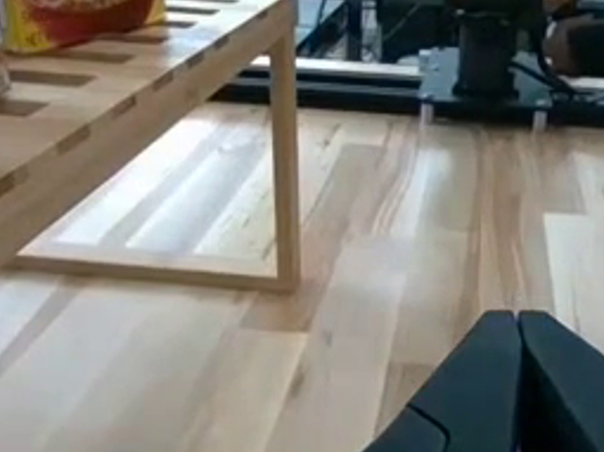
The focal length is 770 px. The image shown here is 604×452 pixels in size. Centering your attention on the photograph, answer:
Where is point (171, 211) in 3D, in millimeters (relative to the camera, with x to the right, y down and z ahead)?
(-87, -10, 562)

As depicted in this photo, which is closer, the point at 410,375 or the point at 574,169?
the point at 410,375

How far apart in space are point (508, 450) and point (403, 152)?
60.5cm

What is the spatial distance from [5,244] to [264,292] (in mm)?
284

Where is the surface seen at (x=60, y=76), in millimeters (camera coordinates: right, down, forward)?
(-71, -45, 248)

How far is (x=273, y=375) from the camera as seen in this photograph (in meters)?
0.387

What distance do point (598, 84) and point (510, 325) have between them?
2.504ft

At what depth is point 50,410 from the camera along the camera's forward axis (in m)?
0.374

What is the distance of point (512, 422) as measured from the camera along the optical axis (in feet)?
0.227

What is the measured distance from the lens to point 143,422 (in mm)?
362

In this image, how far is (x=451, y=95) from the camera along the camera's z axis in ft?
2.420

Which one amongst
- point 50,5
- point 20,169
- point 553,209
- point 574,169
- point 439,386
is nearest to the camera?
point 439,386

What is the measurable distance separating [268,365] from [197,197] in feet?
0.710

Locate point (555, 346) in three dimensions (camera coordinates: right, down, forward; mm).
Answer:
(30, 14, 88)

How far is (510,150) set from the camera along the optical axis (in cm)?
66.1

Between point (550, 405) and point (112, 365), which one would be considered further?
point (112, 365)

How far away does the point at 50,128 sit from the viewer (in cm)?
20.7

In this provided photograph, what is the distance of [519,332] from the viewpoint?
0.306 ft

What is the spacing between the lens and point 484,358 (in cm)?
8.4

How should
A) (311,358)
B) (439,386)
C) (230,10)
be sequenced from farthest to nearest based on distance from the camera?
(311,358)
(230,10)
(439,386)

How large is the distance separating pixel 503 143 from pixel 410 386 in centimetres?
36.3

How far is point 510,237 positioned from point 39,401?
298mm

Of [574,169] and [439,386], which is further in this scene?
[574,169]
